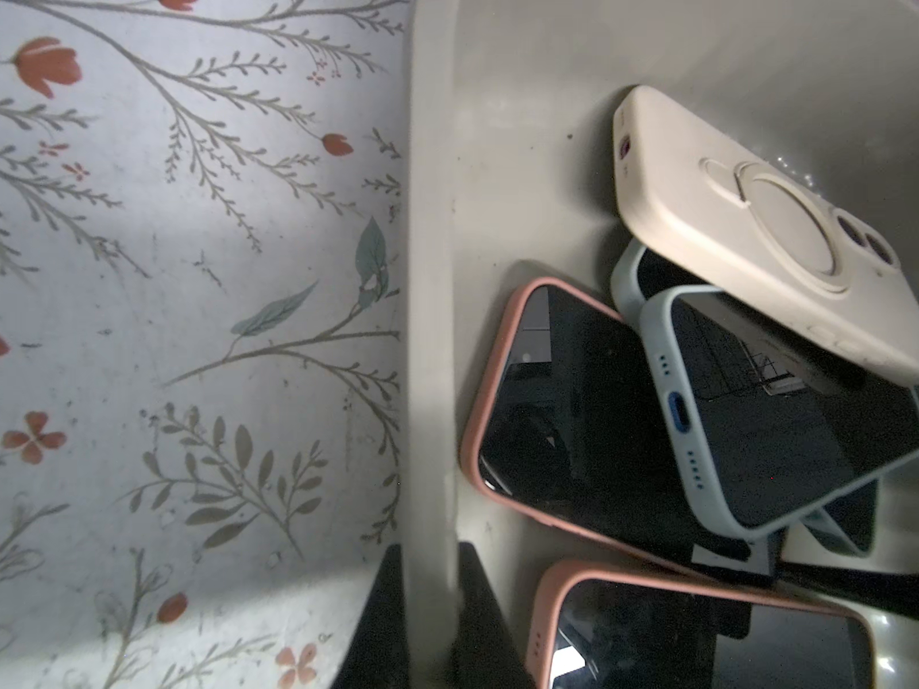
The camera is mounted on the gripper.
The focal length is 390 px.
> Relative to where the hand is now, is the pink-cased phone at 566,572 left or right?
right
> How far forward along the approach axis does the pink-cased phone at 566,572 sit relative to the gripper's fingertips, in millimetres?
10
